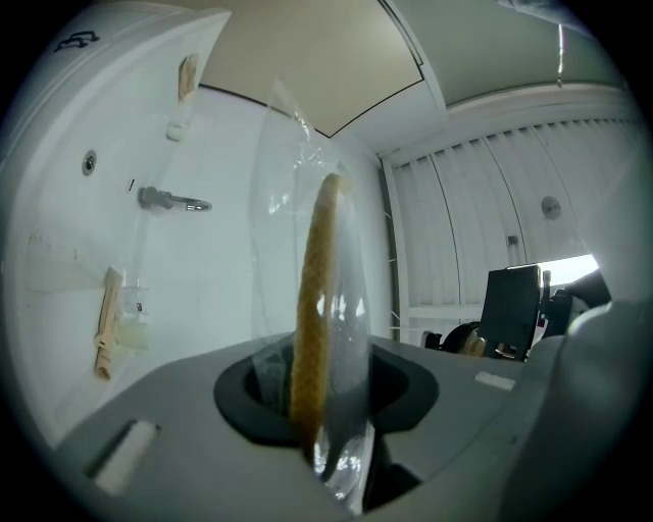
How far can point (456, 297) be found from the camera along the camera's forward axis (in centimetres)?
121.1

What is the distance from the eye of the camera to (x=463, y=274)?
1194mm

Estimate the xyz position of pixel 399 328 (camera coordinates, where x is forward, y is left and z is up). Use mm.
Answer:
(1426, -738, -726)

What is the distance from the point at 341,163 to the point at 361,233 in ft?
2.047

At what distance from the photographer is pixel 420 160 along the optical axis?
1.543 m

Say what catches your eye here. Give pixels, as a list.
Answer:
- clear plastic bag [357, 305]
- flat white slipper [315, 276]
- chrome tap [171, 200]

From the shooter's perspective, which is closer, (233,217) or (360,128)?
(233,217)

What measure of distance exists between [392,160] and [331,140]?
1.021 meters

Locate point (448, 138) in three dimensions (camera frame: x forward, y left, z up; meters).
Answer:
(1.234, -1.406, 1.413)

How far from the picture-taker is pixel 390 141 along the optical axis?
148.6 cm

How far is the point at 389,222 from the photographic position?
5.657 ft

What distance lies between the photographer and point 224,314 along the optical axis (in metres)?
0.495

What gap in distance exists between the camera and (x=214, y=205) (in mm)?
508

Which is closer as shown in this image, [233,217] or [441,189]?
[233,217]

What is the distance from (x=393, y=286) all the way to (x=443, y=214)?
3.129ft

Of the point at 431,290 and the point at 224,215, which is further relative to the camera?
the point at 431,290

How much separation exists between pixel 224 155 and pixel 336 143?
103.2 cm

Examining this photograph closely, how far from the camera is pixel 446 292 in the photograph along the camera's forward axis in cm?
128.7
